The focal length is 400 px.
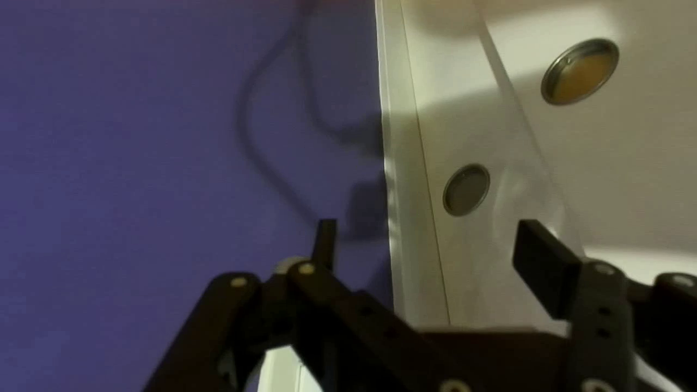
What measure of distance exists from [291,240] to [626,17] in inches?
12.97

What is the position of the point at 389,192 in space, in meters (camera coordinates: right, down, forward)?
(0.043, -0.006, 0.447)

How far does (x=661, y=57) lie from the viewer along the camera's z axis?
29.4 centimetres

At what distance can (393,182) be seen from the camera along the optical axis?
452 millimetres

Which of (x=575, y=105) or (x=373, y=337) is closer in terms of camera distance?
(x=373, y=337)

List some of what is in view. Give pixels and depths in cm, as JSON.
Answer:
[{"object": "white panel", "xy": [653, 191], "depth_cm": 26.8}]

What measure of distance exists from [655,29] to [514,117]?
129 mm

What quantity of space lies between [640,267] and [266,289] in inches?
10.03

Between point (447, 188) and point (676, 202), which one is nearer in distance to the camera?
point (676, 202)

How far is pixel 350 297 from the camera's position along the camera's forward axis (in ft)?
0.329

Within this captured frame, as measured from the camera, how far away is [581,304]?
0.320 ft

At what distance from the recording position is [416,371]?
0.241 feet

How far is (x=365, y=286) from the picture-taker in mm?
357

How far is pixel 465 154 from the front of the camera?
0.449m

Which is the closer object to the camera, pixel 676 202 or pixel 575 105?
pixel 676 202

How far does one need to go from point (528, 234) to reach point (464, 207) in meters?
0.272

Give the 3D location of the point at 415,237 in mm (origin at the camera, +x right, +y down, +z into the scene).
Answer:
(68, 41, 418)

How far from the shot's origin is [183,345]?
0.089 metres
